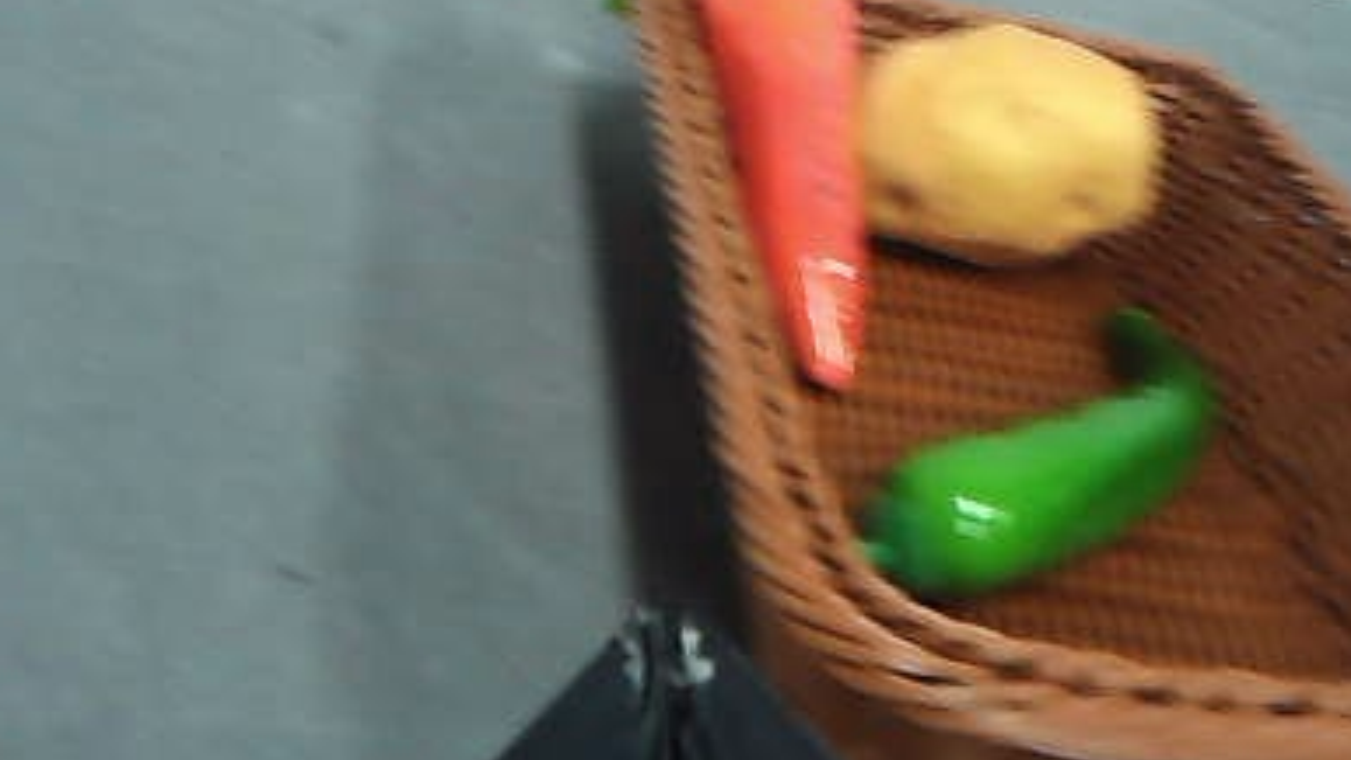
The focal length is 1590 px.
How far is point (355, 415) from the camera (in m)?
0.34
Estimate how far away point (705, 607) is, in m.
0.32
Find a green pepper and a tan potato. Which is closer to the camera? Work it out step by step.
Green pepper: at (1051, 492), depth ≈ 31.4 cm
Tan potato: at (1016, 138), depth ≈ 41.2 cm
Depths: 31.4 < 41.2
Answer: green pepper
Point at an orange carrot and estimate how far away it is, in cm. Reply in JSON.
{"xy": [789, 134], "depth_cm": 39.1}
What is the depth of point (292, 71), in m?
0.46
